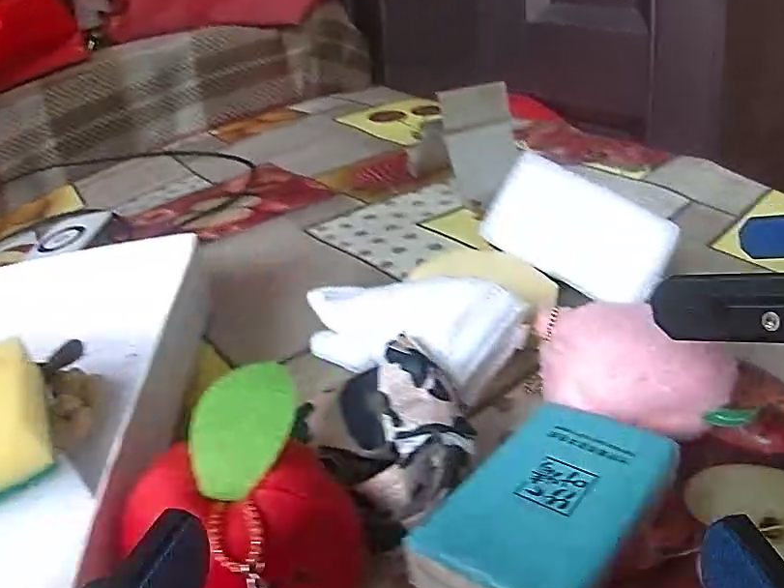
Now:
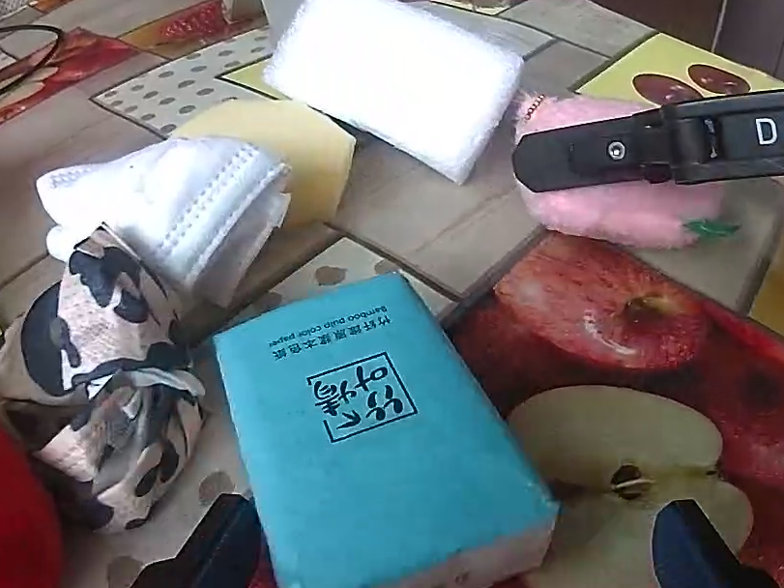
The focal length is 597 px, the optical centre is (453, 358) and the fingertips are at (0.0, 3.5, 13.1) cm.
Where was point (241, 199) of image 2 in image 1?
[498, 326]
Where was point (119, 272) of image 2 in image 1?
[428, 365]
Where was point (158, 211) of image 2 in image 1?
[441, 329]
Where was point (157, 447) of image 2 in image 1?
[447, 490]
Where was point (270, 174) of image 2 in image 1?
[516, 310]
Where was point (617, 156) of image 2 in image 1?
[772, 327]
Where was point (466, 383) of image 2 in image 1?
[672, 467]
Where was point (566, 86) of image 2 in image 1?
[705, 243]
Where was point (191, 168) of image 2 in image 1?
[466, 299]
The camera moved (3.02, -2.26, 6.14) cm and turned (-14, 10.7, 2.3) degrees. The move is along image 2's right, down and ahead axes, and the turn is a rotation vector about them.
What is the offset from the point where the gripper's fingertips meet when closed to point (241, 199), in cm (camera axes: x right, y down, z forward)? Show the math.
Match in image 1: (498, 326)
Lens distortion: too large to triangulate
Estimated depth ≈ 14.3 cm
Right of the camera ≈ -5.5 cm
Down from the camera ≈ -4.1 cm
Offset = (right, down, depth) - fingertips = (-5.5, -4.1, 14.3) - (0.0, 3.5, 13.1) = (-5.5, -7.6, 1.2) cm
Between the fingers? no
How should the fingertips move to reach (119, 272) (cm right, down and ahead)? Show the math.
Match in image 1: (428, 365)
Lens distortion: too large to triangulate
Estimated depth ≈ 11.6 cm
Right of the camera ≈ -7.4 cm
Down from the camera ≈ -1.9 cm
Offset = (right, down, depth) - fingertips = (-7.4, -1.9, 11.6) - (0.0, 3.5, 13.1) = (-7.4, -5.4, -1.5) cm
Between the fingers? no
